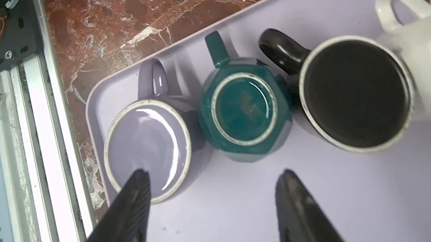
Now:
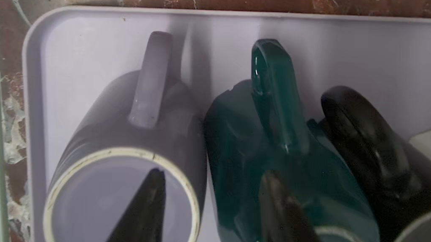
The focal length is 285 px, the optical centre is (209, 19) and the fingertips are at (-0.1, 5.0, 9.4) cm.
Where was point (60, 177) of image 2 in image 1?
[108, 134]
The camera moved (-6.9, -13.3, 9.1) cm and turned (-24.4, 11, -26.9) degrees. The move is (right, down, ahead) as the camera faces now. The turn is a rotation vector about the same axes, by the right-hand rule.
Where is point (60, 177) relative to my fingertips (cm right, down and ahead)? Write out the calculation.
Match in image 1: (108, 134)
Lens distortion: small
Without the rotation = (108, 134) rotated by (24.4, -11, 26.9) degrees = (32, -58)
Parallax in y = -58 − 177 = -235 px
Pixels from centre = -58 − 19 = -77 px
Depth = (focal length × move down − pixels from centre × move ahead) / parallax = (285 × (-13.3) − (-77) × 9.1) / (-235) = (-3790.5 − (-700.7)) / (-235) = -3089.8 / (-235) = 13.1 cm
Right of the camera ≈ -6.8 cm
Down from the camera ≈ 6.8 cm
Offset = (right, down, depth) − fingertips = (-6.8, 6.8, 13.1) − (-0.1, 5.0, 9.4) = (-6.7, 1.8, 3.7) cm
Is that point where the fingertips would close? no
